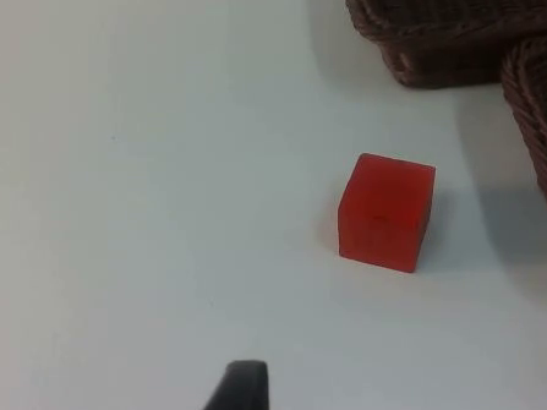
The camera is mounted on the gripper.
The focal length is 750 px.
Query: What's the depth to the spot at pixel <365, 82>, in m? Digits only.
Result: 0.574
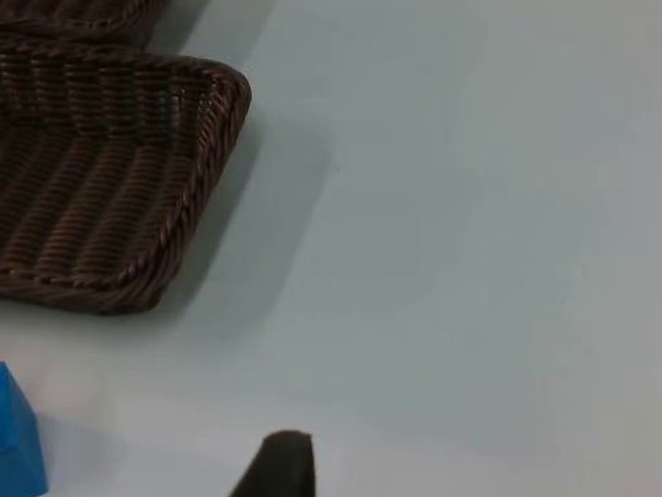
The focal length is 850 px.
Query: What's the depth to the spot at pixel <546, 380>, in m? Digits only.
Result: 0.449
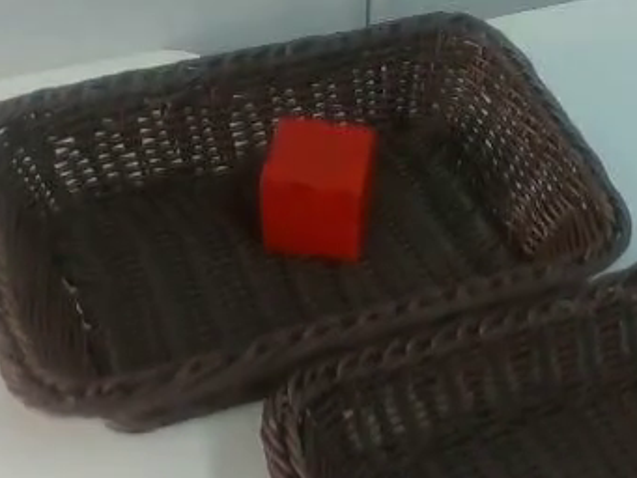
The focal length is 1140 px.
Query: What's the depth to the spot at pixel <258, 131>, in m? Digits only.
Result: 0.610
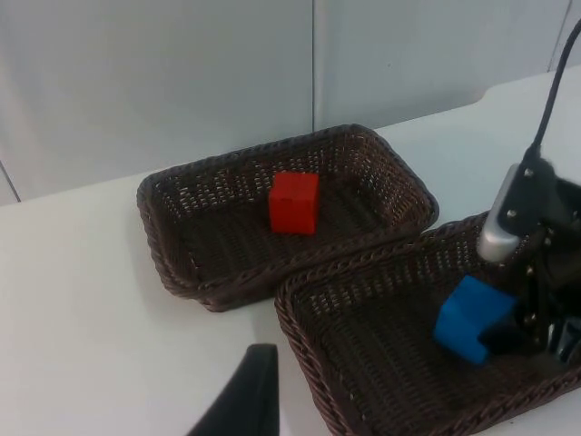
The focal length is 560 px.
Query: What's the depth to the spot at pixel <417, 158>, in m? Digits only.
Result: 0.736
